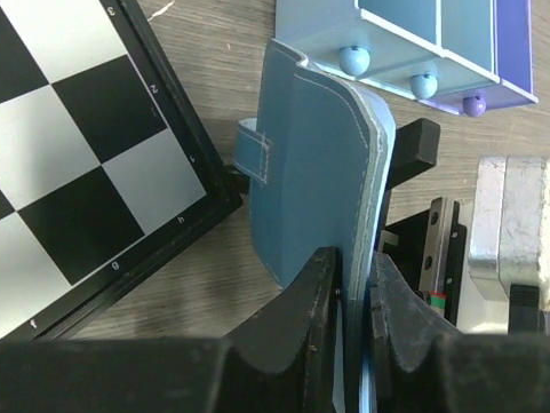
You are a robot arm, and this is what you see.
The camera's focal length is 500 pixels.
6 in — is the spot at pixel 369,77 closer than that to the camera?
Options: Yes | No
No
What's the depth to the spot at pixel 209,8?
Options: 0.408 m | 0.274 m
0.274 m
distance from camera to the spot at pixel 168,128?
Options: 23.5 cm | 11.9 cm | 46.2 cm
23.5 cm
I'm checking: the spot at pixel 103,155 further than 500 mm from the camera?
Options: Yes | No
No
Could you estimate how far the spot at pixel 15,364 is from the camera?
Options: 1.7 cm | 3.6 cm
3.6 cm
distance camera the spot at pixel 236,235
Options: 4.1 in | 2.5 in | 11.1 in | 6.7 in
11.1 in
